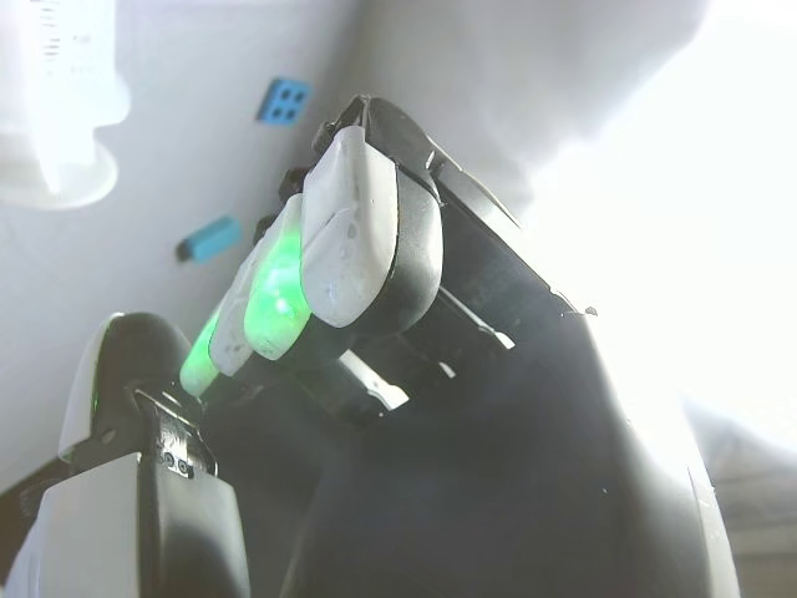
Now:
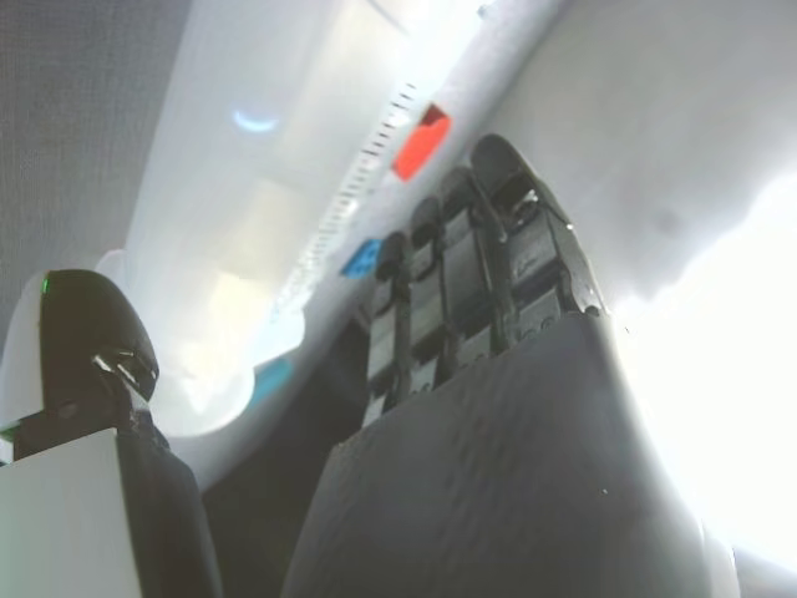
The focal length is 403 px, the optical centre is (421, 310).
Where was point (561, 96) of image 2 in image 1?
out of view
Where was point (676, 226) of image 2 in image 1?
[629, 45]
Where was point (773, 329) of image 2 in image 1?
[741, 165]
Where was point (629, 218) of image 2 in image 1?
[577, 40]
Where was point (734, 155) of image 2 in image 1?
out of view
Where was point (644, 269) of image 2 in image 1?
[596, 102]
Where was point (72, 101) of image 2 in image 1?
out of view
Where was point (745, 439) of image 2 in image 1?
[715, 295]
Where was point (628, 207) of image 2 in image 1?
[575, 26]
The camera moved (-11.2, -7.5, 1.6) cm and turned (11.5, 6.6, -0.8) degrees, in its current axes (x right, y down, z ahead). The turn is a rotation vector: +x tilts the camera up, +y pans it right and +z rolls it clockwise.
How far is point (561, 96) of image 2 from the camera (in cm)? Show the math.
Match in image 1: out of view, so can't triangulate
Depth by eye ≈ 38.7 cm
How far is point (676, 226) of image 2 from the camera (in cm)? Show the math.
Match in image 1: (629, 45)
Lens distortion: small
With the camera's turn undone = (629, 45) rotated by (-11.5, -6.6, 0.8) degrees = (559, 160)
Shift in x = 559 - 676 = -117 px
Pixels from centre = 559 - 421 = 138 px
Depth = (focal length · move right - pixels from centre · move ahead) / shift = (403 · (-11.2) - 138 · 1.6) / (-117) = (-4513.6 - 220.8) / (-117) = -4734.4 / (-117) = 40.5 cm
